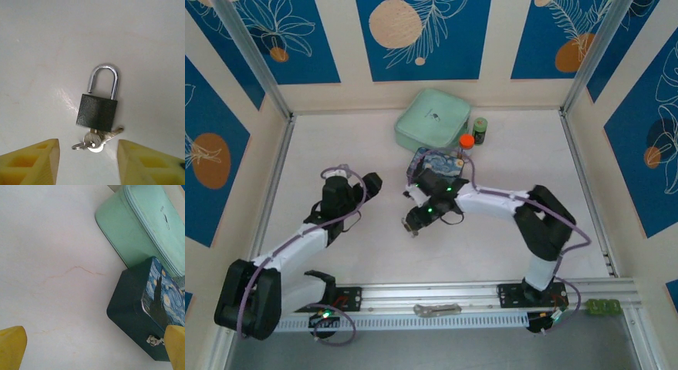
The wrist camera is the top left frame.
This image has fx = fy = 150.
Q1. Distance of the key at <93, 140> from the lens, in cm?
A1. In camera coordinates, the key at <93, 140> has a depth of 14.5 centimeters.

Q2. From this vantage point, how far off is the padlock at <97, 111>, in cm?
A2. The distance from the camera to the padlock at <97, 111> is 13.4 centimeters.

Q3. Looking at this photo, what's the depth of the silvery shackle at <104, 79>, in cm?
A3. Looking through the camera, the silvery shackle at <104, 79> is about 14.2 centimeters away.

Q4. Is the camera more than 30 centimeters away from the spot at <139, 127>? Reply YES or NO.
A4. NO.

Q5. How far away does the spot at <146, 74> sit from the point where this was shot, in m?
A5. The range from the camera to the spot at <146, 74> is 0.128 meters.

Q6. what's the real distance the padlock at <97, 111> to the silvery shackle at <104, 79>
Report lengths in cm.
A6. Between the padlock at <97, 111> and the silvery shackle at <104, 79>, the distance is 3.1 centimeters.

